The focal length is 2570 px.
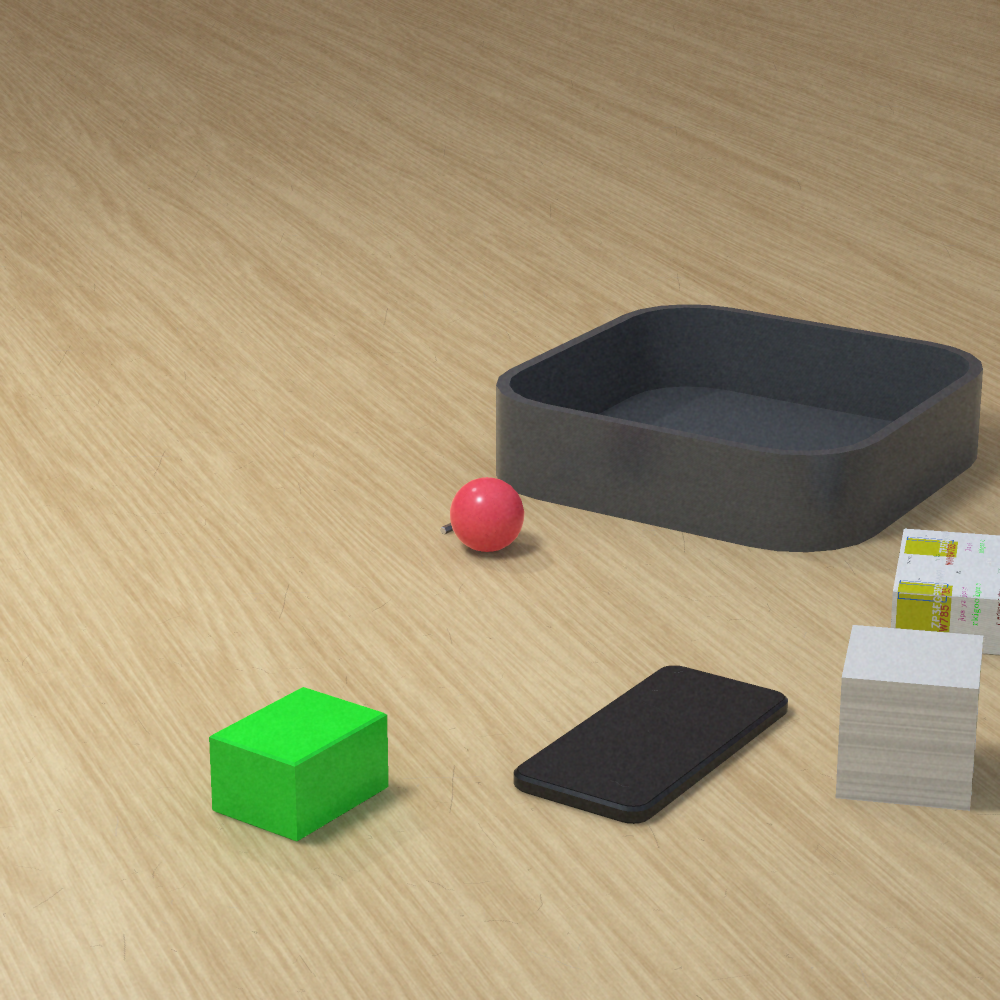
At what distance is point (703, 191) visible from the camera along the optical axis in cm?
213.0

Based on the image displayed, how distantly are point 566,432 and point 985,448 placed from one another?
274mm

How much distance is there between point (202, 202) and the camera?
2.096 m

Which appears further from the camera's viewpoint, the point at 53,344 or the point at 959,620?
the point at 53,344

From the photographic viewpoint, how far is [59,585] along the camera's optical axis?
1.334 m

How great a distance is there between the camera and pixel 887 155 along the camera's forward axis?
225.3 centimetres

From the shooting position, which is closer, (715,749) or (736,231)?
(715,749)

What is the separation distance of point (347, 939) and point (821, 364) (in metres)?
0.689

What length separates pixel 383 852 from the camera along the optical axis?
1064mm

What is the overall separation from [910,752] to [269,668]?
1.049 ft

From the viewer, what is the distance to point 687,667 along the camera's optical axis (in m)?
1.218

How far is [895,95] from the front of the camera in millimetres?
2493

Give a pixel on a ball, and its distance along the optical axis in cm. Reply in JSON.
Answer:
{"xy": [487, 514], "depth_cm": 135.4}

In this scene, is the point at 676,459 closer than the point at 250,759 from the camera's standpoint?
No

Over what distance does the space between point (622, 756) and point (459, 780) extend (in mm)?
72

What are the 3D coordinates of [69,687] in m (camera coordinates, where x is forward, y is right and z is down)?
(1.216, -0.203, 0.089)

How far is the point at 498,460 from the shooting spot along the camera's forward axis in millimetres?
1479

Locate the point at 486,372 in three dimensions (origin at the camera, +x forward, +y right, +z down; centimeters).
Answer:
(167.2, -0.9, -8.3)
